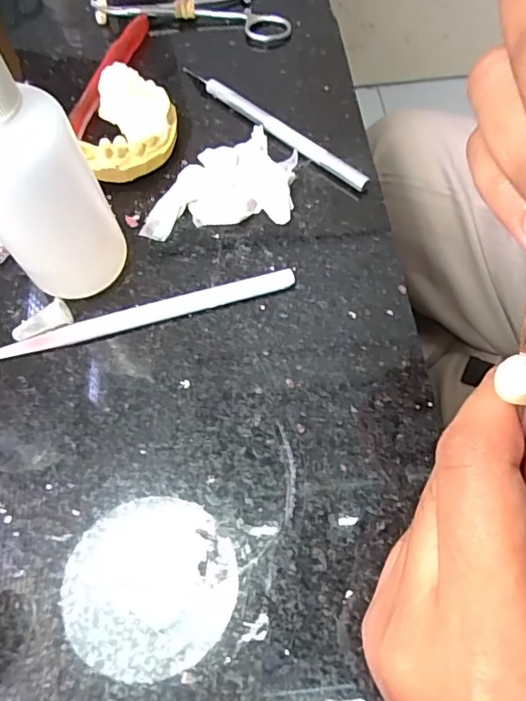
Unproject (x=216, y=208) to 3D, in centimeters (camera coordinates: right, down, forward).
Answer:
(-2.3, -7.1, 26.9)

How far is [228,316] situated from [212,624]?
0.404 ft

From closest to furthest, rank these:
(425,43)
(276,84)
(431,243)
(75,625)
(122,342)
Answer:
(75,625)
(122,342)
(276,84)
(431,243)
(425,43)

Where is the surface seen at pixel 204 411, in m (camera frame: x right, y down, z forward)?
(-0.025, 0.025, 0.231)

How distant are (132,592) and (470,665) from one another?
0.133 meters

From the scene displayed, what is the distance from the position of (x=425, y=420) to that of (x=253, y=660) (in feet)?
0.356

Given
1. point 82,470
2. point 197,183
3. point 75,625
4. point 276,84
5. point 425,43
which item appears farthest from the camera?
point 425,43

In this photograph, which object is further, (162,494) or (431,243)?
(431,243)

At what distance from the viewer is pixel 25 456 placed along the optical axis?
0.227 metres

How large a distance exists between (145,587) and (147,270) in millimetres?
137

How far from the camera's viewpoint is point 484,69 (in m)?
0.120

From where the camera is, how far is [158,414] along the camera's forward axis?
23.1 centimetres

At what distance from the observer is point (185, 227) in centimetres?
27.1

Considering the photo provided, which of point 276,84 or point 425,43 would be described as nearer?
point 276,84

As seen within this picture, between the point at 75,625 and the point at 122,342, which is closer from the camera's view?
the point at 75,625

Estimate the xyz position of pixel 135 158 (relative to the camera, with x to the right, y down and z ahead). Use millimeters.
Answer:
(-64, -97, 271)

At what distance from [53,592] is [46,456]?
0.051 m

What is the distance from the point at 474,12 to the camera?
1.194 m

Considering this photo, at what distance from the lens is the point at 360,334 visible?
0.241m

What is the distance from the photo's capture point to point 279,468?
0.720 feet

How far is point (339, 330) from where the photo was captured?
0.243 meters

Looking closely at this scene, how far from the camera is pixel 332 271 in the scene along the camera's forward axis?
0.840 ft

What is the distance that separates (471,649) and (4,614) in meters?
0.167
